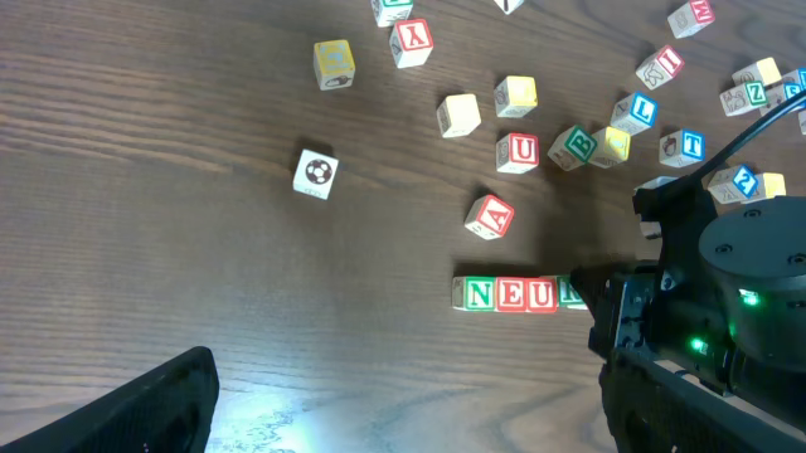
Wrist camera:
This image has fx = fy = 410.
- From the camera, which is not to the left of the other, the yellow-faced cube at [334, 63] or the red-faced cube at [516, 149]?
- the red-faced cube
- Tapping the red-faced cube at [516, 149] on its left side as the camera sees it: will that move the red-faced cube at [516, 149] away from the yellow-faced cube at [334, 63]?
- yes
